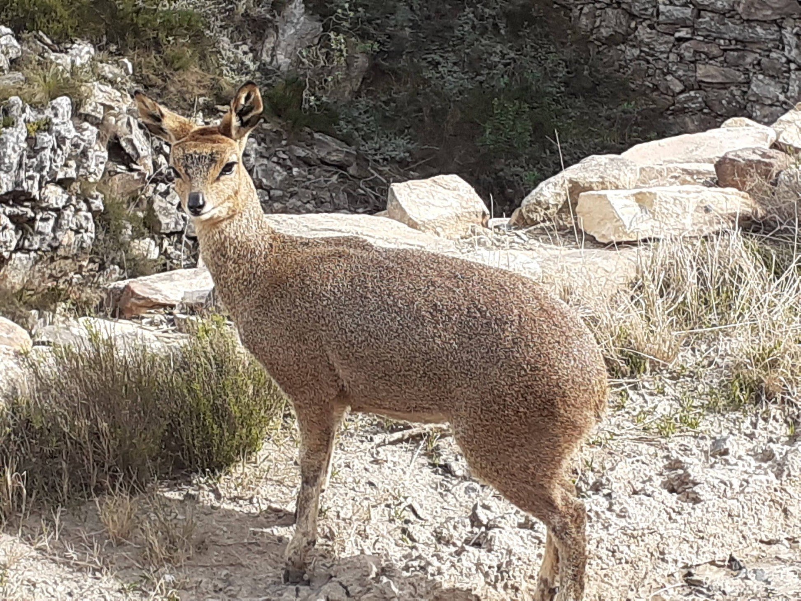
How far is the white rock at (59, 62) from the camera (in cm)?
1239.8
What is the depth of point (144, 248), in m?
11.922
